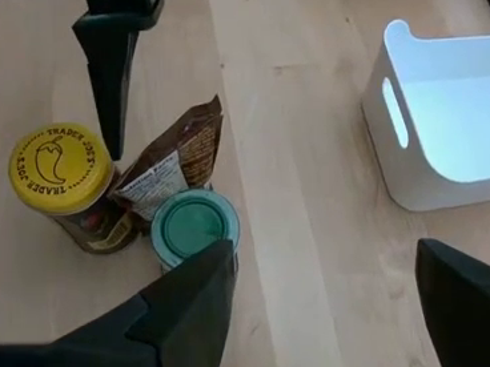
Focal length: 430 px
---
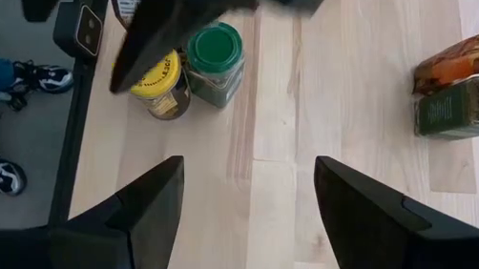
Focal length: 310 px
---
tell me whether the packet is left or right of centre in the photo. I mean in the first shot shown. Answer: Left.
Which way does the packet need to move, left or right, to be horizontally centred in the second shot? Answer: Left.
